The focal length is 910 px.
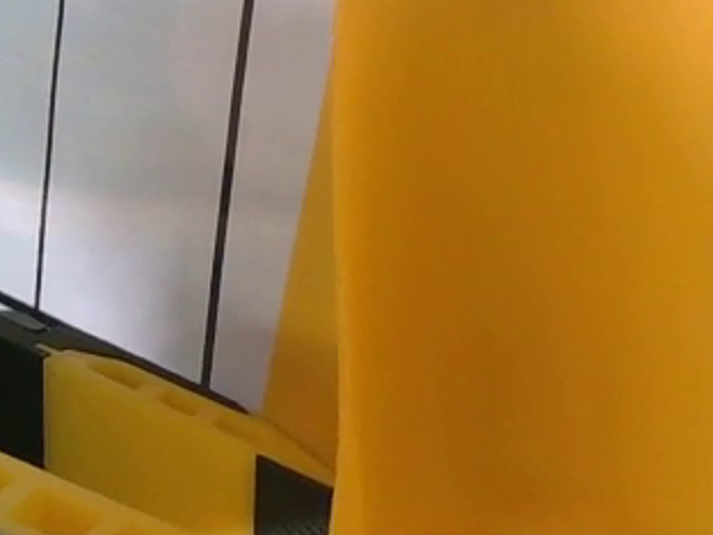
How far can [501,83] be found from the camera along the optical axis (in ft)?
0.406

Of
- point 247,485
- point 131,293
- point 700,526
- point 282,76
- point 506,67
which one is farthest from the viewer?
point 131,293

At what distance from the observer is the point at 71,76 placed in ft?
0.832

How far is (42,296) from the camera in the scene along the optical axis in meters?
0.266

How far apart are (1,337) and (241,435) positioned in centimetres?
4.3

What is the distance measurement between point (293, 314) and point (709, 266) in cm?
8.4

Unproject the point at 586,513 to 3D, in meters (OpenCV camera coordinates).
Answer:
(0.029, 0.031, 0.111)

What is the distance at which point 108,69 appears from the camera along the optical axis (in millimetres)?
237

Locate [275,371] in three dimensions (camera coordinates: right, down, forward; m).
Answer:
(-0.015, 0.020, 0.171)

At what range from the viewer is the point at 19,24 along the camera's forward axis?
28.9cm

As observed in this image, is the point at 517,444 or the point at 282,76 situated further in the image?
the point at 282,76

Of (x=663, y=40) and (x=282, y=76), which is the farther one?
(x=282, y=76)

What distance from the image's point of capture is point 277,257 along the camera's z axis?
17.3cm

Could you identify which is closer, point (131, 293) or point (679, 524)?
point (679, 524)

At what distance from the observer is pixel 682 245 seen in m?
0.105

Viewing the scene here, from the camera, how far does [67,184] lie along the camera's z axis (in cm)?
25.4

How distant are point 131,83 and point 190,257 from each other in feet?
0.175

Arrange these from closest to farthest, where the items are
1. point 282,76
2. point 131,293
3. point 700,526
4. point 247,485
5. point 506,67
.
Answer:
point 700,526, point 506,67, point 247,485, point 282,76, point 131,293

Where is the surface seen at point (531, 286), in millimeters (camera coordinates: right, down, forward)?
(23, 3, 119)

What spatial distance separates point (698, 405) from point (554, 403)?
19 mm

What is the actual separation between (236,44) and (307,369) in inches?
2.75

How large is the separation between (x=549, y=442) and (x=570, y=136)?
3.9 centimetres

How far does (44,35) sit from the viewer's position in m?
0.271
